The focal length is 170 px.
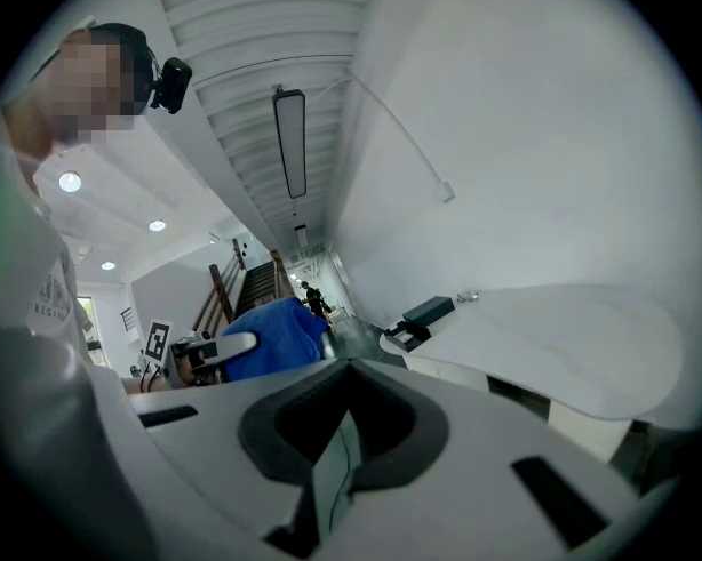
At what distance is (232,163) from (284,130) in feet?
2.613

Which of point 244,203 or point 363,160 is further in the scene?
point 244,203

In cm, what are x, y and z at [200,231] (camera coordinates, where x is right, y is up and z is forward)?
(-369.5, 118.4, 333.1)

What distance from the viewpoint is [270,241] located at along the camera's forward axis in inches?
121.98

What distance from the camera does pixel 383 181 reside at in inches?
48.92

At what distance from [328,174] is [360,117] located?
1197mm

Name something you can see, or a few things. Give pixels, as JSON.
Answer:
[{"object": "tabletop", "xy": [555, 331]}]

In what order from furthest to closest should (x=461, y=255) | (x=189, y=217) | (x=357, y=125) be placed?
(x=189, y=217) > (x=357, y=125) > (x=461, y=255)

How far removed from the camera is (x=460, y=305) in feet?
2.724

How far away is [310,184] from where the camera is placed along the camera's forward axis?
2229 mm

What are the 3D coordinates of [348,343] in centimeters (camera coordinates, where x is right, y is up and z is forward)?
(-5.5, -128.7, 342.9)

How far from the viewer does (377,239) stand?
5.834 ft

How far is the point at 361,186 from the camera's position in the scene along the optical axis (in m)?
1.586

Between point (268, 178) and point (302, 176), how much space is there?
60.1cm

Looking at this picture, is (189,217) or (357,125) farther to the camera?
(189,217)

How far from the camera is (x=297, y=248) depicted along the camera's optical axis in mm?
4286

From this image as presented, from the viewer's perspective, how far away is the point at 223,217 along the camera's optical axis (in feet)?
11.518

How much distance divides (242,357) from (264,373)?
40mm
